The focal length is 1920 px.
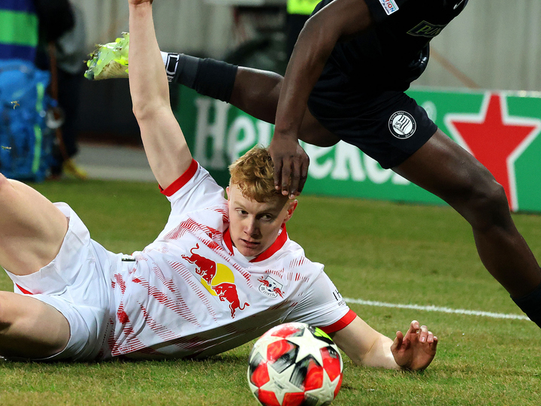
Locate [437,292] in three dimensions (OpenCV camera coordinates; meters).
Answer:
(0.92, 0.49, 10.54)

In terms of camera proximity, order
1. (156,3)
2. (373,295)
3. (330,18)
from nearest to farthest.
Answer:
1. (330,18)
2. (373,295)
3. (156,3)

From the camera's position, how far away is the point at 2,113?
18714mm

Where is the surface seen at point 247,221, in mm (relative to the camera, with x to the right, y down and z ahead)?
(-73, 58, 6091)

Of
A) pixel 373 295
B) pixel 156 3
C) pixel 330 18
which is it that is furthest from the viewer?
pixel 156 3

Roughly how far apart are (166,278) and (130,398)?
39.8 inches

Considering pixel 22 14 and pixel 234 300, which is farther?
pixel 22 14

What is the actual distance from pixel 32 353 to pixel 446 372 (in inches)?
58.9

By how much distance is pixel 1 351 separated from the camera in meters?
6.05

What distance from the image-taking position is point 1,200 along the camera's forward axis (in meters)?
5.81

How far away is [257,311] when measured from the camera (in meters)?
6.25

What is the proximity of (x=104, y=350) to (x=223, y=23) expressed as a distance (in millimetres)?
27404

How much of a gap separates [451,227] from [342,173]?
11.0 feet

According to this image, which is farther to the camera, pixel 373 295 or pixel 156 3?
pixel 156 3

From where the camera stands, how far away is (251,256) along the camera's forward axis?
20.7ft

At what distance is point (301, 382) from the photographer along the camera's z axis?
5.08 meters

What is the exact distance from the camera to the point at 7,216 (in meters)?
5.82

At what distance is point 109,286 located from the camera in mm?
6236

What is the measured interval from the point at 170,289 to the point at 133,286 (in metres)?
0.12

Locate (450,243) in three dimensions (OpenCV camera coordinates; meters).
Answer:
(1.37, 0.31, 14.65)

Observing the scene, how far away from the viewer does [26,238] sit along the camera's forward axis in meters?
5.92

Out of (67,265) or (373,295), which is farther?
(373,295)

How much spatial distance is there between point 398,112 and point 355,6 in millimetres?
897
